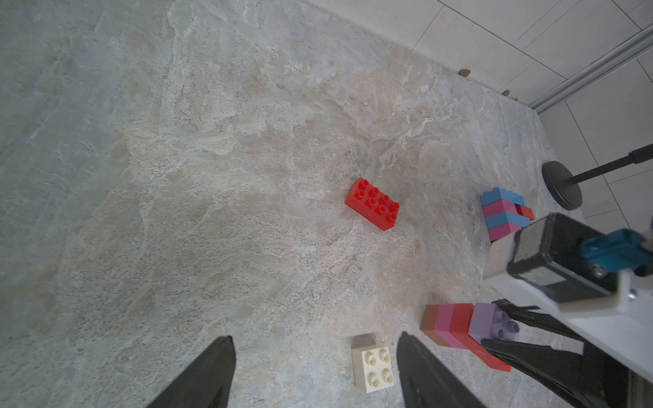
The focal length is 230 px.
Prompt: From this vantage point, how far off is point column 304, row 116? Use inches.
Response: 11.5 in

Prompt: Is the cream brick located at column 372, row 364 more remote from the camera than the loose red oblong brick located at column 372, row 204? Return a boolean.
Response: False

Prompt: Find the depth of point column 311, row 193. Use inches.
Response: 10.2 in

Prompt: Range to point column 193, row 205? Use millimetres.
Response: 207 mm

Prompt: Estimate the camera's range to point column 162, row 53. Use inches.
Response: 9.6 in

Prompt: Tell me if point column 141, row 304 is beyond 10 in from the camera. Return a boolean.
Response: False

